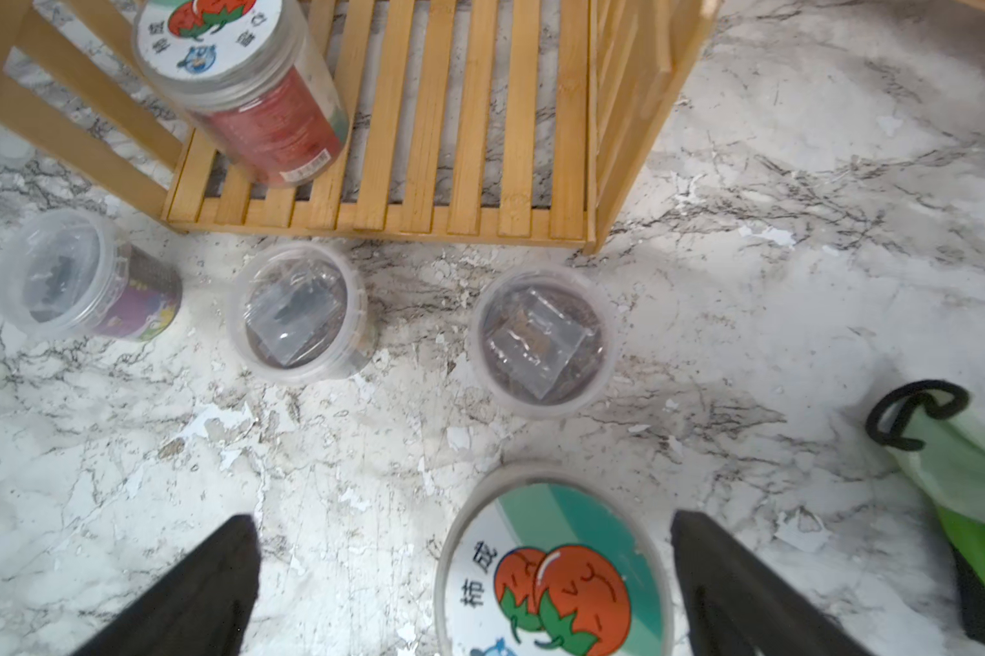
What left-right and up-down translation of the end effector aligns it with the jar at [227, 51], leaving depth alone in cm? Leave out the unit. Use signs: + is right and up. (-11.2, +9.3)
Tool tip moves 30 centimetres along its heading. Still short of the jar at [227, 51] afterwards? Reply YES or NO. NO.
